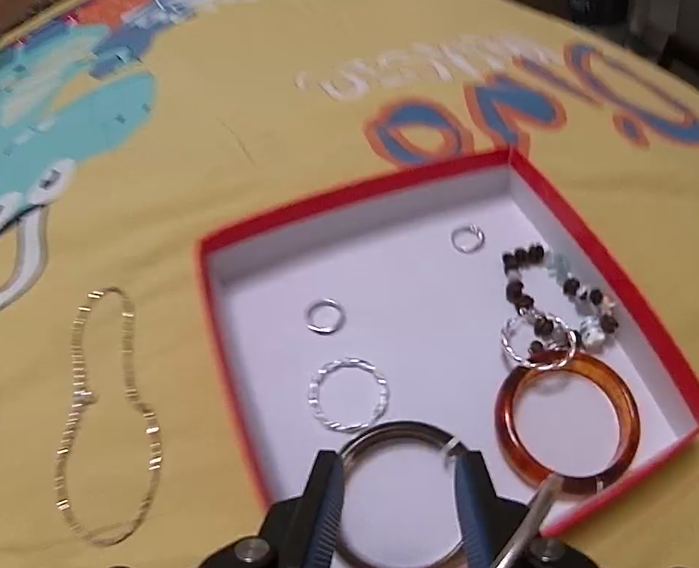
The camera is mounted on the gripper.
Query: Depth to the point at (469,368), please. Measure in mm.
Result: approx. 223 mm
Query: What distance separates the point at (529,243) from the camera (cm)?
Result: approx. 26.8 cm
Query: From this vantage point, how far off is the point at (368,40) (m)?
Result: approx. 0.518 m
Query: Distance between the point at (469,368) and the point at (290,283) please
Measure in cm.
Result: approx. 11.4 cm
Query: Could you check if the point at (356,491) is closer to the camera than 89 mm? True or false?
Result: false
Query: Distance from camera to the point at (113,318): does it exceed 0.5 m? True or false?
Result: false
